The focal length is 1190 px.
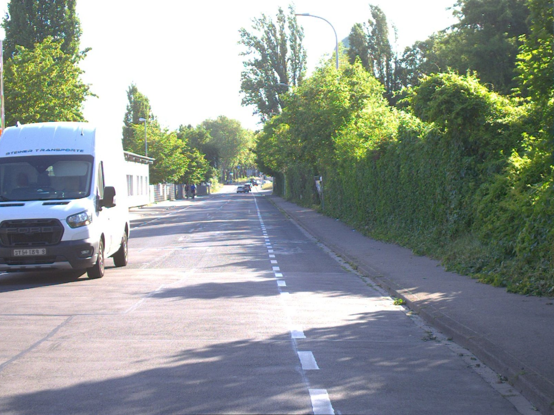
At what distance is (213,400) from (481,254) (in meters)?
11.6

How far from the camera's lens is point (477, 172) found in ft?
73.7

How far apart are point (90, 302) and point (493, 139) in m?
9.64

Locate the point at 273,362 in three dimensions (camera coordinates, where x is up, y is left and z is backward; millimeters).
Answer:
(-1365, 32, -10514)

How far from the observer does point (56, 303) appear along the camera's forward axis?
16.0m

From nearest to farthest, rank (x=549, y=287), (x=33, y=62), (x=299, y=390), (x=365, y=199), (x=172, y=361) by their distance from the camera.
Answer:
(x=299, y=390) < (x=172, y=361) < (x=549, y=287) < (x=365, y=199) < (x=33, y=62)

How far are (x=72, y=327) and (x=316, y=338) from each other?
121 inches

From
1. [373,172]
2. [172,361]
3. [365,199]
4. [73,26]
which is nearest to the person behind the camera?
[172,361]

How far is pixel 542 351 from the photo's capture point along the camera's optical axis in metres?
10.4

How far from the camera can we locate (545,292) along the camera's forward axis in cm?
1463

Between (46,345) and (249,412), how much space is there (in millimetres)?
4200

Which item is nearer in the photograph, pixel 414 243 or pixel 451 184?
pixel 451 184

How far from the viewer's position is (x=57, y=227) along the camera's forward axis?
19.3 metres

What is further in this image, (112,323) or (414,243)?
(414,243)

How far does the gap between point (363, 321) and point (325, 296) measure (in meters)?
3.11

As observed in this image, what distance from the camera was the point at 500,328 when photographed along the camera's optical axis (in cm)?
1218

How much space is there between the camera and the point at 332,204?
211 ft

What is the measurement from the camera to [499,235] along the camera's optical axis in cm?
1993

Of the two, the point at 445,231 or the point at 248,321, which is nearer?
the point at 248,321

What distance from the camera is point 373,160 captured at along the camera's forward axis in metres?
38.1

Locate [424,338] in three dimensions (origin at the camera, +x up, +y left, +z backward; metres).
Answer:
(-1.35, -1.52, -12.28)

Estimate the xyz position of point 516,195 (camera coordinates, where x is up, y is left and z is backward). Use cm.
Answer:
(21, -416, -2070)

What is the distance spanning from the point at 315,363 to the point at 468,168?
12933 millimetres
